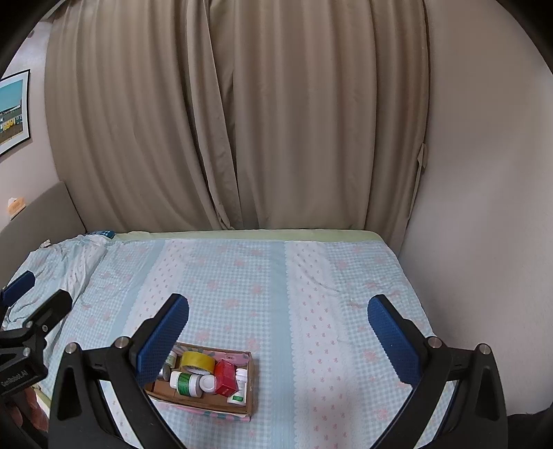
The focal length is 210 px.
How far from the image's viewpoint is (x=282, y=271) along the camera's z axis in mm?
814

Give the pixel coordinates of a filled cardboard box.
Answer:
[252,390]

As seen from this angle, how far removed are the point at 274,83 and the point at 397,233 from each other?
3.084 feet

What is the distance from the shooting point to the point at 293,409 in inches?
15.76

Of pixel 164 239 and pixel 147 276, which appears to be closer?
pixel 147 276

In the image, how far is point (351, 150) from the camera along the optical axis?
844 millimetres

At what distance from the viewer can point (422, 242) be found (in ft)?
2.837

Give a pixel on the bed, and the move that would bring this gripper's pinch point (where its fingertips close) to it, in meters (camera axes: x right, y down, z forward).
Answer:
(311, 293), offset (0.125, 0.176, 0.595)

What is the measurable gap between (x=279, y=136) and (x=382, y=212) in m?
0.650

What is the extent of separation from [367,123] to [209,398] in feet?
3.665

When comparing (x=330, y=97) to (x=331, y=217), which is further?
(x=331, y=217)

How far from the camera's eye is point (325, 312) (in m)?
0.659

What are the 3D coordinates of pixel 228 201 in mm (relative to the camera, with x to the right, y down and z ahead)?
(-227, -155, 1016)

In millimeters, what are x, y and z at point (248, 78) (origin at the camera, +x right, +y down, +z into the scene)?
(-108, -614, 673)

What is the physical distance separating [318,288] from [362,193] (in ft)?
1.683

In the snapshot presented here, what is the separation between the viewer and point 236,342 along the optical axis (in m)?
0.574

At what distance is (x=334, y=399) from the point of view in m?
0.415

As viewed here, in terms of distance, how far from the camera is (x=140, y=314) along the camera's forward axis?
0.617m

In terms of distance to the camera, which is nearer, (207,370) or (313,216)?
(207,370)
